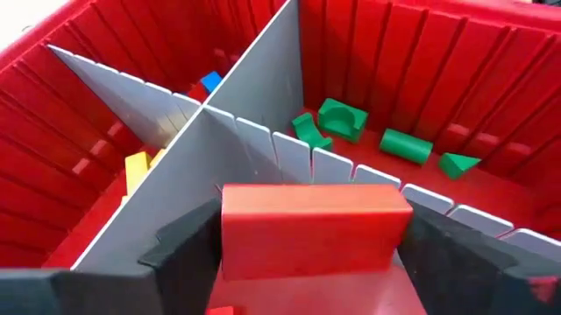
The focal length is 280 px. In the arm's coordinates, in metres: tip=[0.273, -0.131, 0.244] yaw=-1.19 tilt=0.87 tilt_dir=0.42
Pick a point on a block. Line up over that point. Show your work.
Block: at (304, 230)
Spot straight below the gripper: (309, 209)
Gap right in the image ≈ -0.002 m
Gap up in the image ≈ -0.014 m
Image right, in the arm's axes = (cos(yaw), sin(yaw)) = (cos(-1.19), sin(-1.19)) = (0.372, -0.928)
Image up, in the arm's axes = (-sin(yaw), cos(yaw)) = (0.928, 0.372)
Move = gap right × image right + gap up × image up = -0.002 × (0.372, -0.928) + (-0.014) × (0.928, 0.372) = (-0.014, -0.003) m
New position = tip + move = (0.273, -0.131) + (-0.014, -0.003) = (0.259, -0.134) m
Length of the move = √((-0.014)² + (-0.003)²) = 0.014 m
Lined up before the move (within 0.02 m)? 0.014 < 0.02, so yes
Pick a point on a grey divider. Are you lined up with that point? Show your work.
Grey divider: at (258, 93)
Spot straight below the gripper: (309, 209)
Gap right in the image ≈ -0.041 m
Gap up in the image ≈ 0.162 m
Image right, in the arm's axes = (cos(yaw), sin(yaw)) = (cos(-1.19), sin(-1.19)) = (0.372, -0.928)
Image up, in the arm's axes = (-sin(yaw), cos(yaw)) = (0.928, 0.372)
Move = gap right × image right + gap up × image up = -0.041 × (0.372, -0.928) + 0.162 × (0.928, 0.372) = (0.135, 0.098) m
New position = tip + move = (0.273, -0.131) + (0.135, 0.098) = (0.408, -0.033) m
Length of the move = √(0.135² + 0.098²) = 0.167 m
Lined up (within 0.02 m)? 0.167 ≥ 0.02, so no
